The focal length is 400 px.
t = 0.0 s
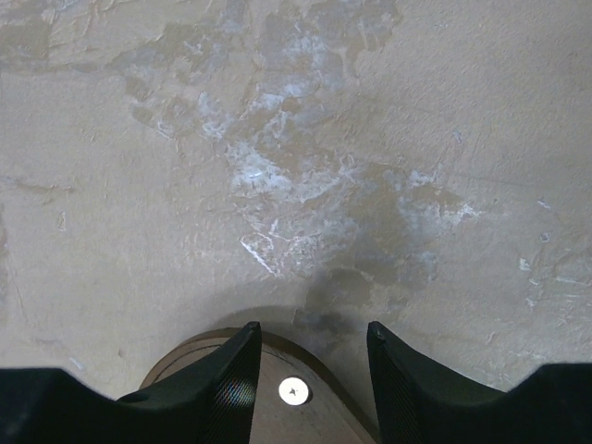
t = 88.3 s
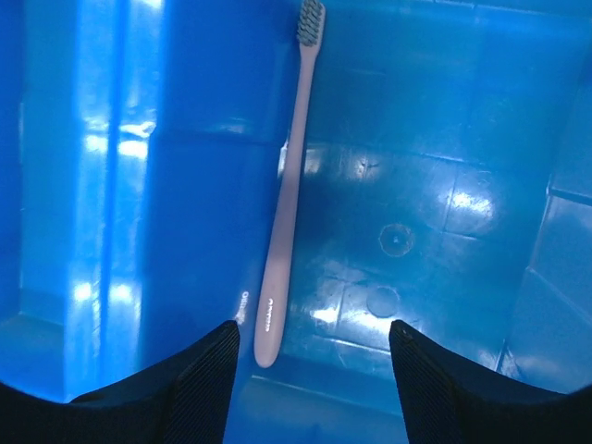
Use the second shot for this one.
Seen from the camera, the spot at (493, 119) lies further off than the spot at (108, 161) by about 0.077 m.
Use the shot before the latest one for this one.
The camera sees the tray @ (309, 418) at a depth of 0.156 m.
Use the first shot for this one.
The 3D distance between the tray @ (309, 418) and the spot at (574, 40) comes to 0.180 m.
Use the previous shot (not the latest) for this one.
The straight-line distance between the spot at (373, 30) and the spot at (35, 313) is 0.216 m.
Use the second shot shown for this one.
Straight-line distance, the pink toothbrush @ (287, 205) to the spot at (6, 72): 0.173 m.
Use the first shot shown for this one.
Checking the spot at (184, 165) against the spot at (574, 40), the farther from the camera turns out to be the spot at (184, 165).
